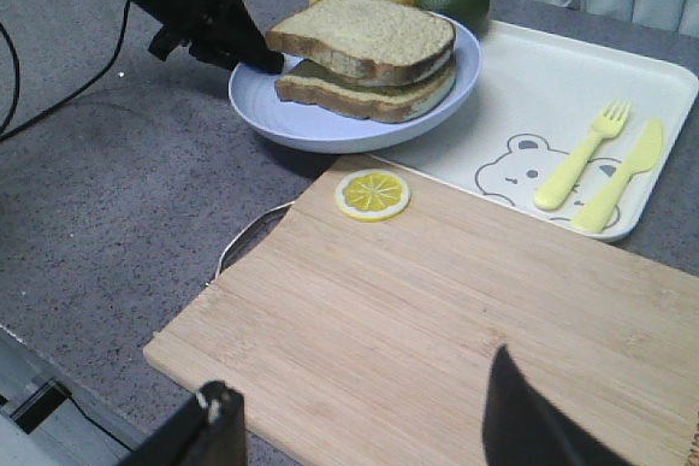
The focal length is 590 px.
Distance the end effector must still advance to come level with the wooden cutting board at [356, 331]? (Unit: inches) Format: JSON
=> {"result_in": 9.4}
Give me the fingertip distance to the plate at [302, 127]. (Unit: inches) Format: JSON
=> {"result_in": 17.0}
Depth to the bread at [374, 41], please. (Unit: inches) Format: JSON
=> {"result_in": 19.7}
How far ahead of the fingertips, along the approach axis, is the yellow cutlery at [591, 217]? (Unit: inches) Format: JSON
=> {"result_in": 13.2}
